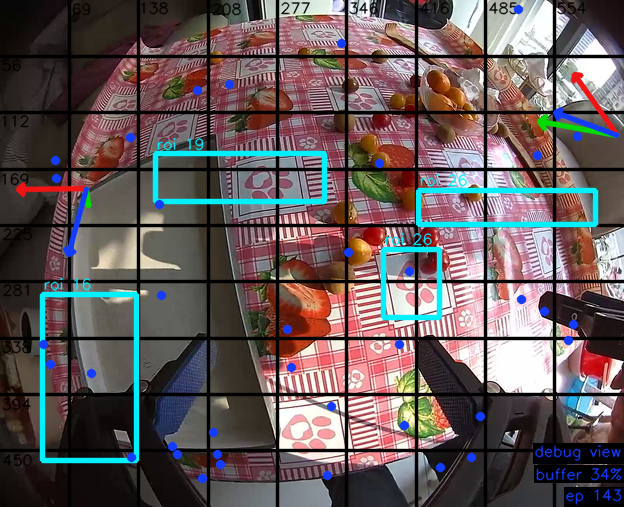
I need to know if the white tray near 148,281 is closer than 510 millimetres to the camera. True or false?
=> True.
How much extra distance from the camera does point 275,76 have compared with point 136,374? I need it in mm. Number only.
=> 88
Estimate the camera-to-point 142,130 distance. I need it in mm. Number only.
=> 249
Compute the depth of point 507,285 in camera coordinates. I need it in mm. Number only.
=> 219
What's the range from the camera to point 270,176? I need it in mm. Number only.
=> 233
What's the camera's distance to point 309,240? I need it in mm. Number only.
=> 222
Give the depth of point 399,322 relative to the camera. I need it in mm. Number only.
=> 209
